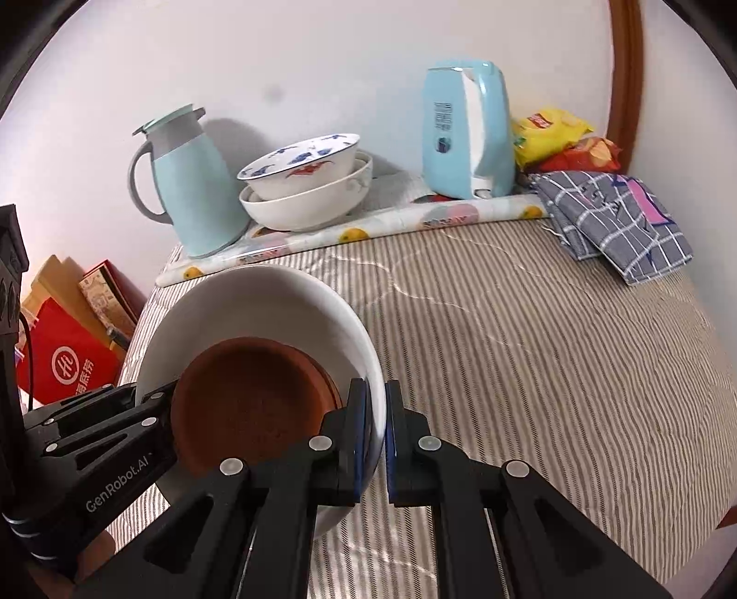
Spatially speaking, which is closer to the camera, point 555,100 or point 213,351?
point 213,351

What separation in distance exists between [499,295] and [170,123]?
18.90 inches

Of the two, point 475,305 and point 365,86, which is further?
point 365,86

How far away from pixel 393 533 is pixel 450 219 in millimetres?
341

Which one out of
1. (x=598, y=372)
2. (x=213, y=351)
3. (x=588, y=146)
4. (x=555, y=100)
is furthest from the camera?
(x=555, y=100)

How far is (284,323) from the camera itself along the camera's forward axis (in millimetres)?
143

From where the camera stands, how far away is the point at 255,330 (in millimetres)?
146

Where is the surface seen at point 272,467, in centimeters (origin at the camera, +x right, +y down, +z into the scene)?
(-2.8, 4.8, 6.9)

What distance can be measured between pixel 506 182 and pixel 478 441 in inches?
13.69

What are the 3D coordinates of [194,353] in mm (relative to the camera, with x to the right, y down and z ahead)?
(-95, 28, 133)

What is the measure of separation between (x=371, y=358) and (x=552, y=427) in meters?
0.191

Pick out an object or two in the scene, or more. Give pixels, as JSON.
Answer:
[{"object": "folded checked cloth", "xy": [619, 221]}]

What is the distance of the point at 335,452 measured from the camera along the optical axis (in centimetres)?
7.4

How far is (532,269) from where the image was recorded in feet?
0.963

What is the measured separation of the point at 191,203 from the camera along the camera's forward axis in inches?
13.58

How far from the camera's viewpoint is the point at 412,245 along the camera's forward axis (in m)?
0.345

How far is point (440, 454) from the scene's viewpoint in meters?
0.070

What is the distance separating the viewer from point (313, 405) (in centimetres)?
11.3
